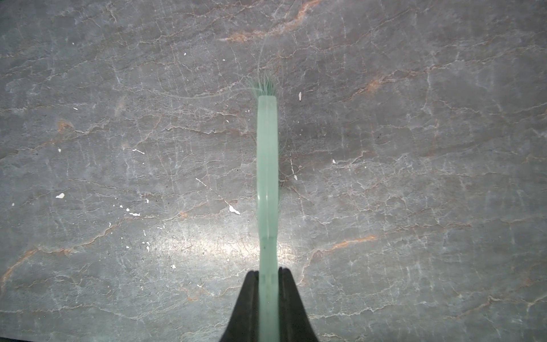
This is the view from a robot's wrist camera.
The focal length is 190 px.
Please report the distance between the lens and the point at 330,22.
Options: 5.7 cm | 21.8 cm | 11.2 cm

21.8 cm

camera to the point at 225,207 distance pls
Options: 23.5 cm | 11.6 cm

23.5 cm

I want to know how far the point at 322,32 is from the camera.
Options: 12.2 cm | 6.8 cm | 21.9 cm | 3.8 cm

21.9 cm

How far away does the point at 326,287 sit from the point where this was shot?
Options: 14.3 cm | 23.6 cm

23.6 cm

How far is the point at 246,300 to the point at 330,22?
Options: 26.3 cm | 45.3 cm

26.3 cm

Quick check: how far is the point at 73,207 from the point at 225,207?
Options: 19.5 cm | 10.8 cm | 3.3 cm | 6.0 cm

19.5 cm

The point at 245,49 is how far from the camera?
Options: 22.3 cm | 31.6 cm

22.3 cm

which is deeper the point at 246,300 or the point at 73,207
Options: the point at 246,300 | the point at 73,207

the point at 73,207

